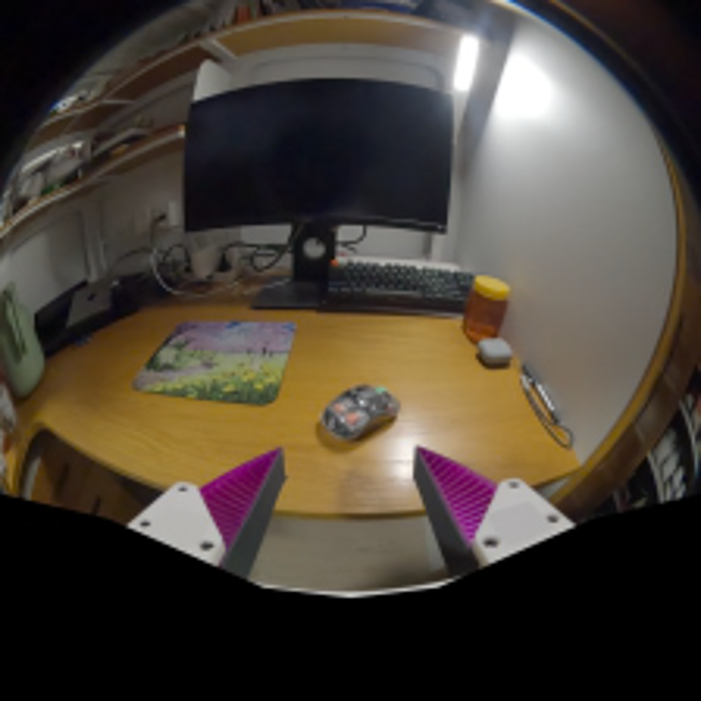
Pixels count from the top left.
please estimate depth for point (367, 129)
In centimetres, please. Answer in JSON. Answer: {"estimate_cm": 39}
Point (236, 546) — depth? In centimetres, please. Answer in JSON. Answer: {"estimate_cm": 7}
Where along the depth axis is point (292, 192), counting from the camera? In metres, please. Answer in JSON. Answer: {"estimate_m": 0.45}
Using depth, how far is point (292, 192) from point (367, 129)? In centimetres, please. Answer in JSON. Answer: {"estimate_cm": 19}
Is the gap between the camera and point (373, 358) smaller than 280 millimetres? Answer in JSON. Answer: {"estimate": false}
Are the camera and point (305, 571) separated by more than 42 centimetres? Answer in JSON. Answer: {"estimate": true}
